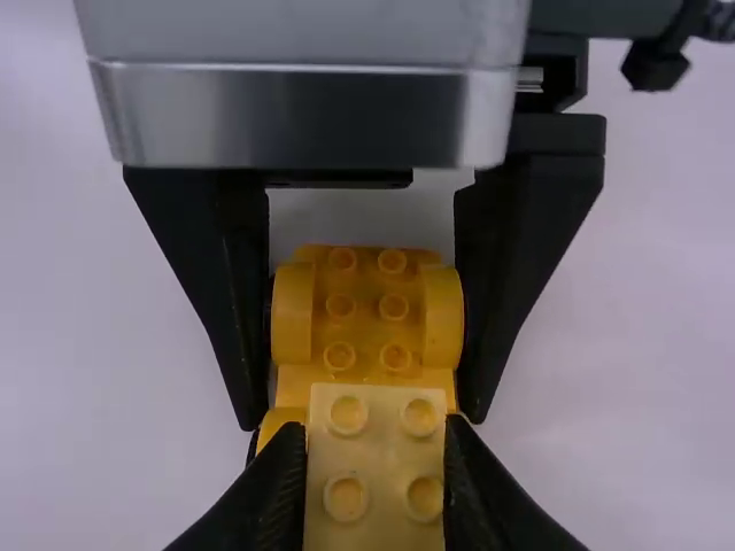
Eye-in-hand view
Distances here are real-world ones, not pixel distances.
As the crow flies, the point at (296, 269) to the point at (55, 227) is 10.9 centimetres.
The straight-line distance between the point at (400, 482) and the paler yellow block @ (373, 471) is 0.6 centimetres.
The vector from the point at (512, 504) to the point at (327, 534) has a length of 4.3 centimetres.
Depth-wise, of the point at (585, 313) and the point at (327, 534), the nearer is the point at (327, 534).
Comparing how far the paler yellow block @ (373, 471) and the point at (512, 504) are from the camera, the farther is the paler yellow block @ (373, 471).
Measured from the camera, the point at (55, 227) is 16.6 centimetres away.
